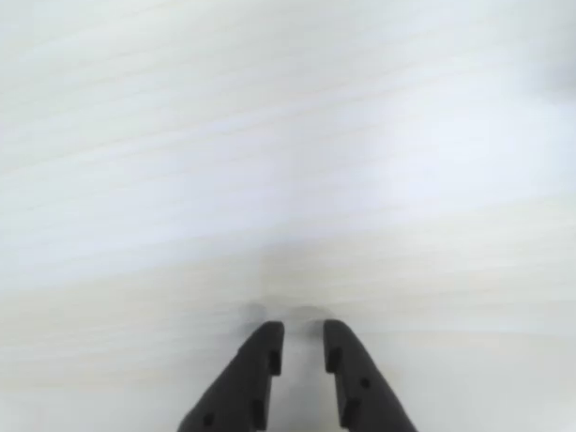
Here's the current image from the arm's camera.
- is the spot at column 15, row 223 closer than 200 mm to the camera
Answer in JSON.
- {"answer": true}
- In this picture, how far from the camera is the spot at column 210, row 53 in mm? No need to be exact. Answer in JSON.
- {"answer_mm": 140}
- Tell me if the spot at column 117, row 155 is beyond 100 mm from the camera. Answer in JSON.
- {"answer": true}
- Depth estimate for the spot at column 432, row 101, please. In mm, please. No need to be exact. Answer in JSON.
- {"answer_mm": 132}
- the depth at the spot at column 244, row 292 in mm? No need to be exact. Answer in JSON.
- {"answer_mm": 136}
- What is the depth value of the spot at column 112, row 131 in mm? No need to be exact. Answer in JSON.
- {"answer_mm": 143}
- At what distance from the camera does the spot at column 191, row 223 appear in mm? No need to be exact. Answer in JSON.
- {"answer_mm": 139}
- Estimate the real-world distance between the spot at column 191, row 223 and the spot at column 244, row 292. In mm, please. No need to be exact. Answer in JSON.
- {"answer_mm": 38}
